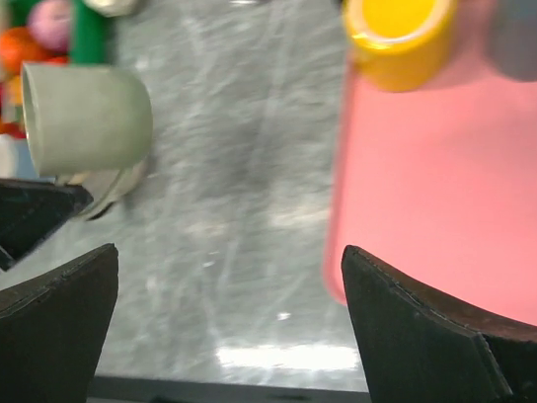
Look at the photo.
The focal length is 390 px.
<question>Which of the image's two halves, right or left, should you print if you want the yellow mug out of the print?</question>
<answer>left</answer>
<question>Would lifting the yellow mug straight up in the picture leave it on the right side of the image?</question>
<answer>yes</answer>
